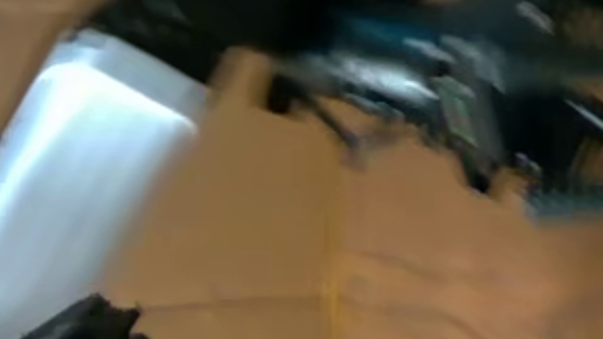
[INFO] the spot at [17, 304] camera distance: 0.28 m
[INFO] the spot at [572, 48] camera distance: 0.21 m
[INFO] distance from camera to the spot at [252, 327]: 0.96 m
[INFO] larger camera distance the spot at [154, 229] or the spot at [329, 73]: the spot at [154, 229]
